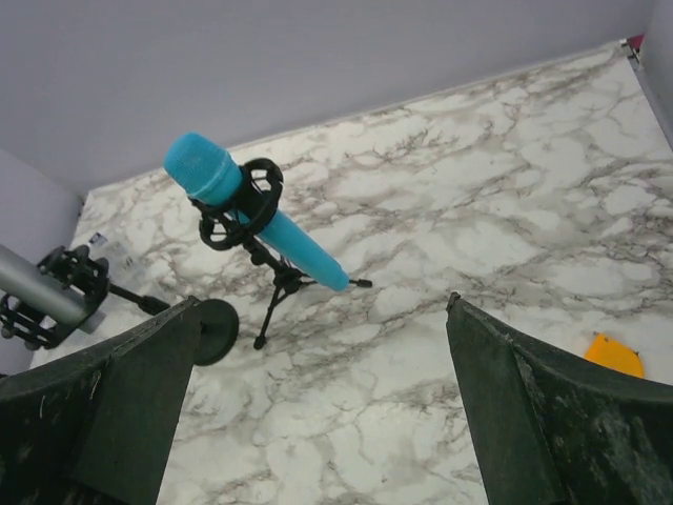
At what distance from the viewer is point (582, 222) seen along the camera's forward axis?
54.2 centimetres

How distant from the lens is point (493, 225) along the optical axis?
1.913ft

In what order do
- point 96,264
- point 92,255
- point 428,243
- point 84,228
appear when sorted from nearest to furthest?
point 96,264 < point 428,243 < point 92,255 < point 84,228

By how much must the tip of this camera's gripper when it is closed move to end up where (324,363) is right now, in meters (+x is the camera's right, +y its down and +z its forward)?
(-0.015, 0.133, 0.432)

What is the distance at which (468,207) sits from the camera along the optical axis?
2.000 feet

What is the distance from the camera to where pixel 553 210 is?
1.845ft

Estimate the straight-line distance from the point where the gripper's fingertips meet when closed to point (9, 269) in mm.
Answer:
360

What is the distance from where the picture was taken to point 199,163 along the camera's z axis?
324 millimetres

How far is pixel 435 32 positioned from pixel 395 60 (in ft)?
0.247

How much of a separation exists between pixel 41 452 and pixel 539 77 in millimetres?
779

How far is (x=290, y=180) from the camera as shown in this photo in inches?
29.87

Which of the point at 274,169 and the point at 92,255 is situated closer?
the point at 274,169

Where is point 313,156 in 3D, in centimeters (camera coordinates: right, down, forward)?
(-4.7, -18.2, 76.6)

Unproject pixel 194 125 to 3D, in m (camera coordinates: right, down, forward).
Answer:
(-0.287, -0.254, 0.811)

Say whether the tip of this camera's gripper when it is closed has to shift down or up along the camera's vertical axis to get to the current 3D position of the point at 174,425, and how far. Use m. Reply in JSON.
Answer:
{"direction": "down", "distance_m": 0.033}

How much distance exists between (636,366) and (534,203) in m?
0.241

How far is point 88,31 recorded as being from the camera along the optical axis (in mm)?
636

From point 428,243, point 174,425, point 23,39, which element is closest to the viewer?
point 174,425

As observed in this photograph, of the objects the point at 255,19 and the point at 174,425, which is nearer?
the point at 174,425

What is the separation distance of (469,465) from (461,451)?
1.6 centimetres

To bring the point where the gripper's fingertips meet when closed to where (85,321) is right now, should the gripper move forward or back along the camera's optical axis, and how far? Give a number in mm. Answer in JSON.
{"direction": "forward", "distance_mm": 239}

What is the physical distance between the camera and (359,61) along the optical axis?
0.684 metres

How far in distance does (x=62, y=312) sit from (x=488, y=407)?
0.407 m

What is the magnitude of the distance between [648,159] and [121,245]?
2.953ft

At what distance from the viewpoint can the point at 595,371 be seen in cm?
8.2

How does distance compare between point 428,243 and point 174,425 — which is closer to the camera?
point 174,425

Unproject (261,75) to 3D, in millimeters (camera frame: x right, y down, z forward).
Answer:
(-134, -309, 707)
